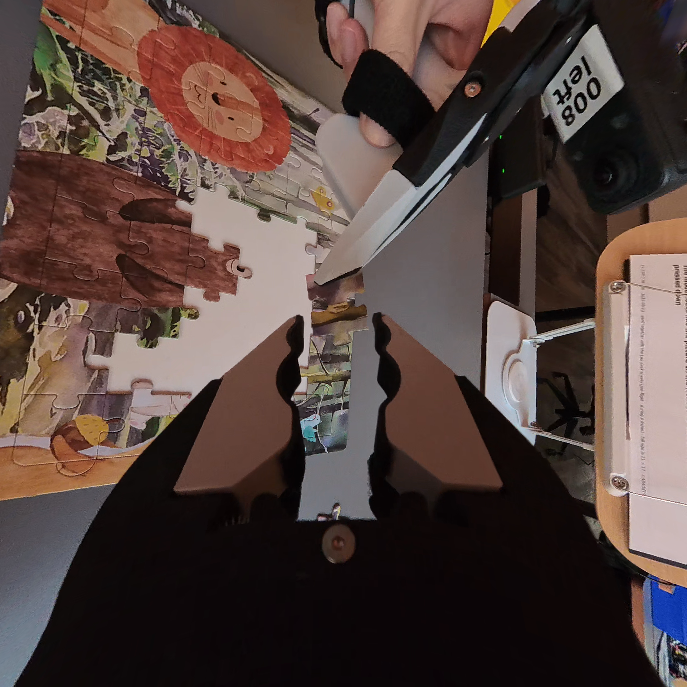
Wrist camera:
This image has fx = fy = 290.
From the camera, how far is the surface at (x=326, y=233)?
Options: 25.0 cm | 46.3 cm
Answer: 25.0 cm
ok so the surface at (x=61, y=528) and the surface at (x=188, y=414), which one is further away from the camera in this shot
Options: the surface at (x=188, y=414) | the surface at (x=61, y=528)
Answer: the surface at (x=61, y=528)
Work out how far the surface at (x=61, y=264) is from the camera's viewpoint.
Options: 15.0 cm | 24.6 cm | 40.6 cm | 66.8 cm
Answer: 15.0 cm
